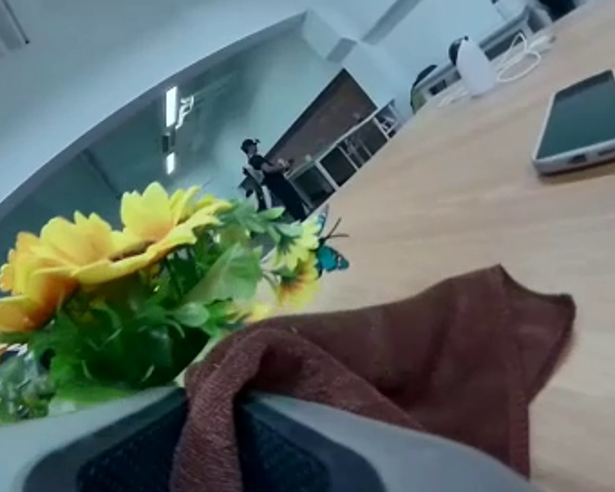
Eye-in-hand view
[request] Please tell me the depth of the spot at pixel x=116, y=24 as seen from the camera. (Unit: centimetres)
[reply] 164.8 cm
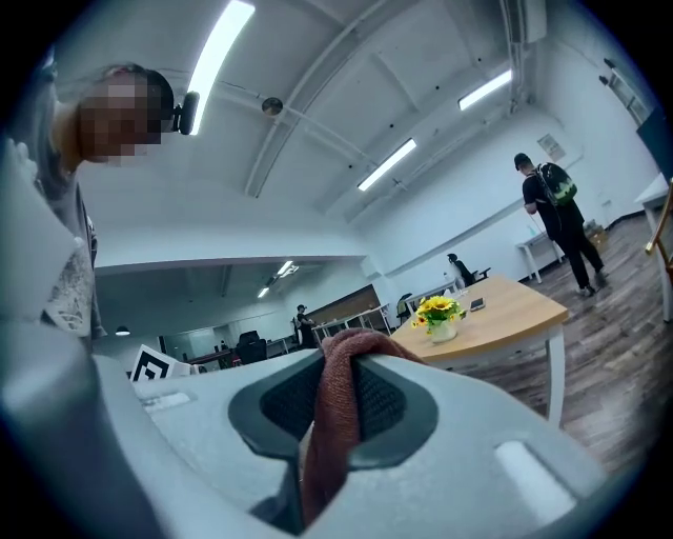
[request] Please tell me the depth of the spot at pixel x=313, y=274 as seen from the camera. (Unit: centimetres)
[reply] 584.8 cm
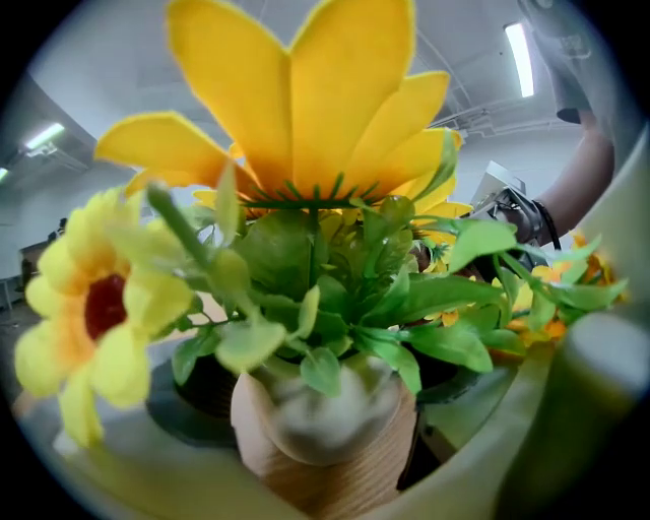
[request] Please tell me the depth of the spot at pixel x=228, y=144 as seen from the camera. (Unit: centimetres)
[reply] 229.4 cm
